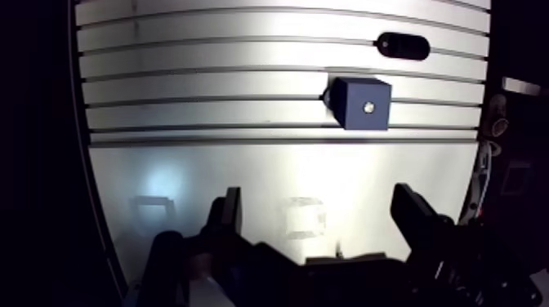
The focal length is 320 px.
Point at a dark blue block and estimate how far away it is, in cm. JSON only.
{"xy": [359, 104], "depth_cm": 46.0}
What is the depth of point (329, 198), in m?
0.593
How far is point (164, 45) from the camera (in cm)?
48.9
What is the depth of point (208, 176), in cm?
56.6
